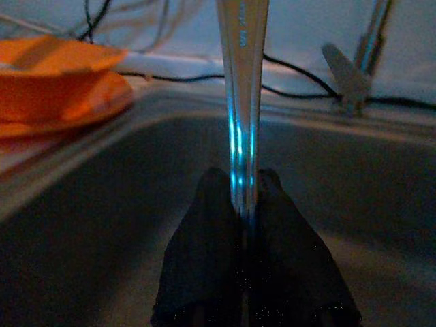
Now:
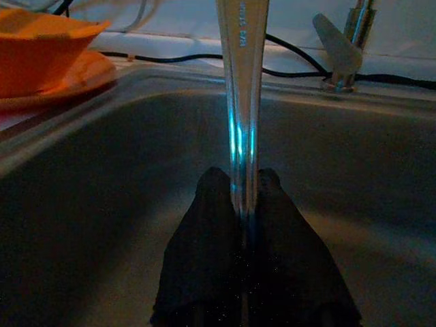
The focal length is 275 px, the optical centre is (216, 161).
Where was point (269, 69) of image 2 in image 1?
[279, 90]
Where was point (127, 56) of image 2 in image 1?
[144, 76]
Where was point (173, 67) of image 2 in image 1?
[187, 87]
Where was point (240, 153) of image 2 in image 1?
moved
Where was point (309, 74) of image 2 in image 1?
[319, 96]
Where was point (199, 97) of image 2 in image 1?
[211, 118]
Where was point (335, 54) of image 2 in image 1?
[344, 80]
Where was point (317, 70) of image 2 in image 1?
[327, 92]
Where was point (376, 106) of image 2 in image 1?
[385, 131]
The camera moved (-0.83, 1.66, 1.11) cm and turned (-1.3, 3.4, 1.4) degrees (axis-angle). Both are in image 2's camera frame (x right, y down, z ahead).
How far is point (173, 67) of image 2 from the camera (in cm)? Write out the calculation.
Same point in image 1: (187, 87)
Lens distortion: small
Without the rotation = (187, 87) rotated by (1.3, -3.4, -1.4) degrees = (168, 81)
Shift in y = 81 - 67 = 14 px
Pixels from centre = 81 - 161 = -80 px
Depth = (focal length * move down - pixels from centre * move ahead) / shift = (275 * 1.66 - (-80) * 1.11) / 14 = (456.5 - (-88.8)) / 14 = 545.3 / 14 = 38.9 cm
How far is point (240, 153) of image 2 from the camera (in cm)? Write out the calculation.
Same point in image 1: it moved, so can't triangulate
Depth ~ 8.0 cm
